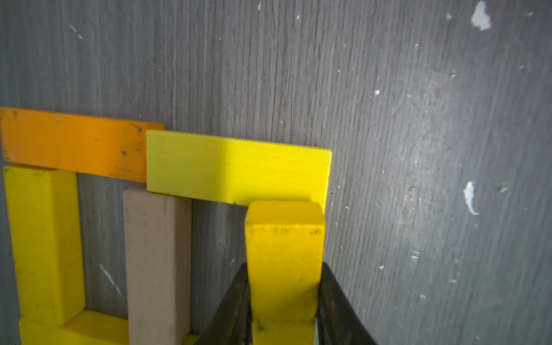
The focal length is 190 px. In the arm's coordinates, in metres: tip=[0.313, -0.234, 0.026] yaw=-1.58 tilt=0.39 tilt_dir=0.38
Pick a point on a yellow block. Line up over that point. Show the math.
Yellow block: at (284, 260)
Where the gripper would land: (281, 274)
Error right in the picture ≈ 0.004 m
Error up in the picture ≈ 0.018 m
Picture right, in the arm's axes = (cos(yaw), sin(yaw)) = (cos(-1.58), sin(-1.58)) = (-0.009, -1.000)
Picture up, in the arm's axes = (-sin(yaw), cos(yaw)) = (1.000, -0.009)
Move = error right × picture right + error up × picture up = 0.004 × (-0.009, -1.000) + 0.018 × (1.000, -0.009) = (0.018, -0.004) m
Goal = tip + move = (0.313, -0.234) + (0.018, -0.004) = (0.331, -0.238) m
Distance to move = √(0.018² + (-0.004)²) = 0.018 m
Lined up already (within 0.02 m)? 0.018 < 0.02, so yes
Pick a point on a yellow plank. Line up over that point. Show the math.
Yellow plank: at (239, 170)
Where the gripper would land: (281, 274)
Error right in the picture ≈ -0.018 m
Error up in the picture ≈ 0.049 m
Picture right, in the arm's axes = (cos(yaw), sin(yaw)) = (cos(-1.58), sin(-1.58)) = (-0.009, -1.000)
Picture up, in the arm's axes = (-sin(yaw), cos(yaw)) = (1.000, -0.009)
Move = error right × picture right + error up × picture up = -0.018 × (-0.009, -1.000) + 0.049 × (1.000, -0.009) = (0.049, 0.018) m
Goal = tip + move = (0.313, -0.234) + (0.049, 0.018) = (0.362, -0.216) m
Distance to move = √(0.049² + 0.018²) = 0.052 m
Lined up already (within 0.02 m)? 0.052 ≥ 0.02, so no
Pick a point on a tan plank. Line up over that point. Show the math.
Tan plank: at (156, 262)
Where the gripper would land: (281, 274)
Error right in the picture ≈ -0.065 m
Error up in the picture ≈ 0.002 m
Picture right, in the arm's axes = (cos(yaw), sin(yaw)) = (cos(-1.58), sin(-1.58)) = (-0.009, -1.000)
Picture up, in the arm's axes = (-sin(yaw), cos(yaw)) = (1.000, -0.009)
Move = error right × picture right + error up × picture up = -0.065 × (-0.009, -1.000) + 0.002 × (1.000, -0.009) = (0.003, 0.065) m
Goal = tip + move = (0.313, -0.234) + (0.003, 0.065) = (0.316, -0.169) m
Distance to move = √(0.003² + 0.065²) = 0.065 m
Lined up already (within 0.02 m)? 0.065 ≥ 0.02, so no
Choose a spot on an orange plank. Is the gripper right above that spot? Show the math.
Orange plank: at (71, 143)
Where the gripper would land: (281, 274)
Error right in the picture ≈ -0.110 m
Error up in the picture ≈ 0.061 m
Picture right, in the arm's axes = (cos(yaw), sin(yaw)) = (cos(-1.58), sin(-1.58)) = (-0.009, -1.000)
Picture up, in the arm's axes = (-sin(yaw), cos(yaw)) = (1.000, -0.009)
Move = error right × picture right + error up × picture up = -0.110 × (-0.009, -1.000) + 0.061 × (1.000, -0.009) = (0.062, 0.109) m
Goal = tip + move = (0.313, -0.234) + (0.062, 0.109) = (0.375, -0.125) m
Distance to move = √(0.062² + 0.109²) = 0.125 m
Lined up (within 0.02 m)? 0.125 ≥ 0.02, so no
